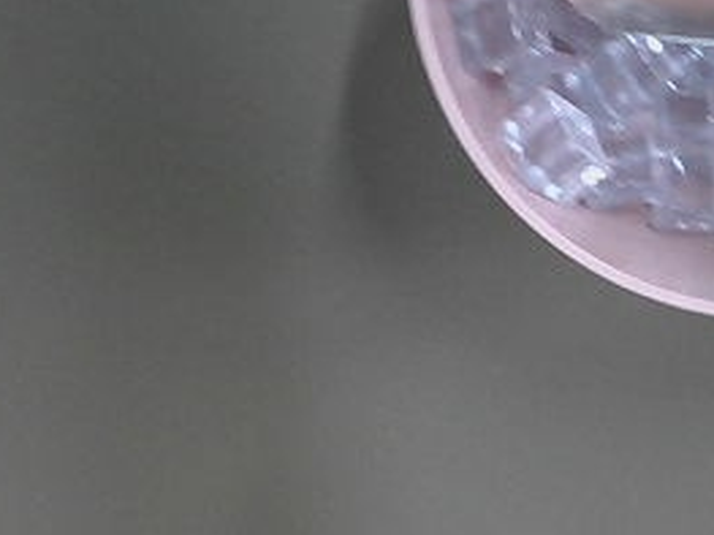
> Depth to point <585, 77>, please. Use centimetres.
35.1 centimetres
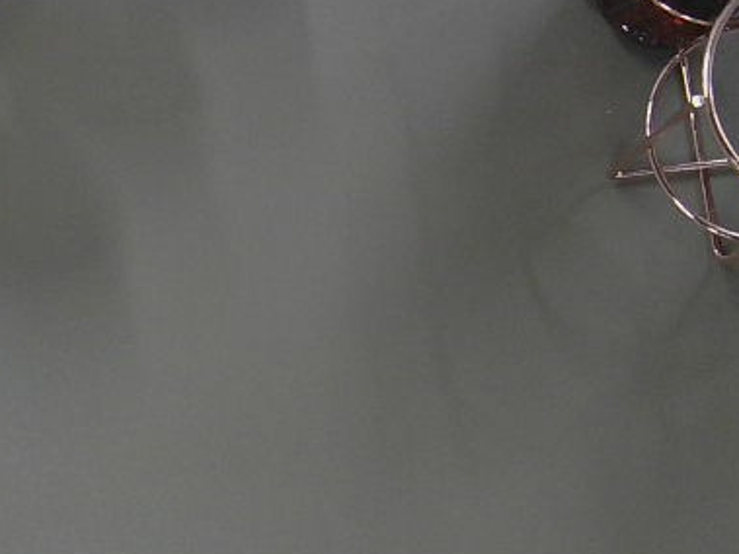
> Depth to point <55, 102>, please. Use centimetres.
41.9 centimetres
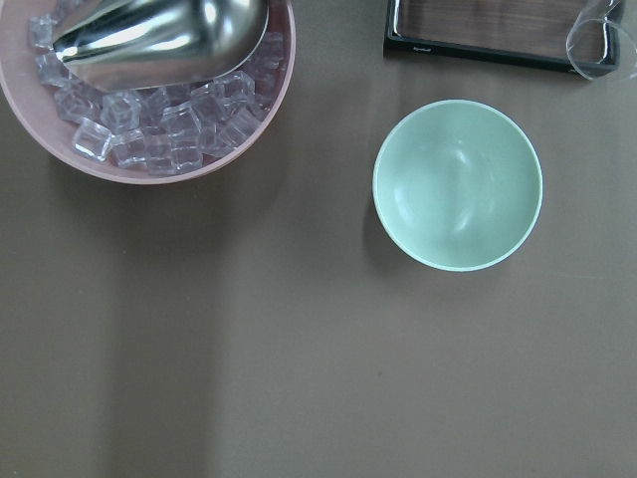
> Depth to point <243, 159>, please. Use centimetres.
40.3 centimetres
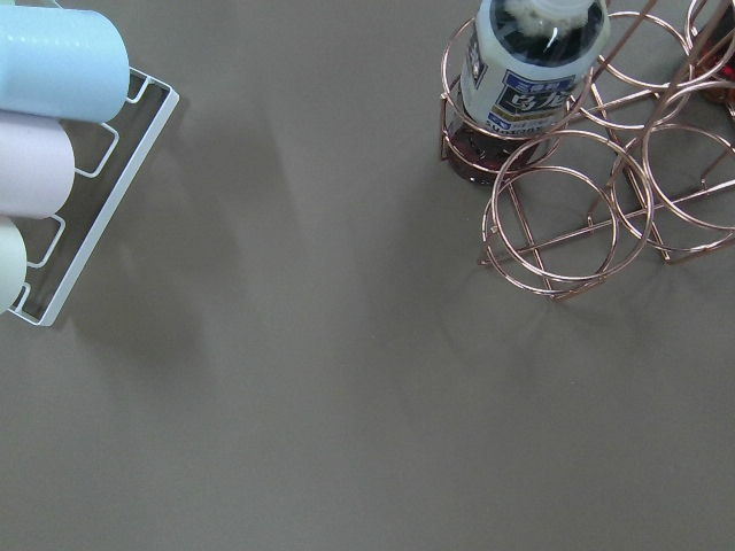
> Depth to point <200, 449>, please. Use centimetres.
41.9 centimetres
